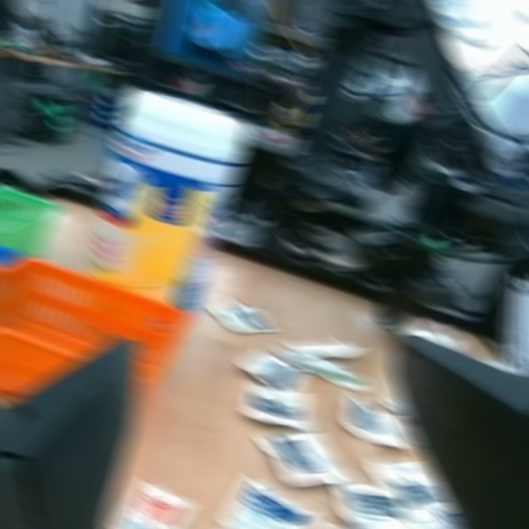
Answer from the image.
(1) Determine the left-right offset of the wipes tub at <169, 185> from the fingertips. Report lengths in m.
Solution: Lining my fingers up with the wipes tub at <169, 185> takes a sideways move of 0.05 m left.
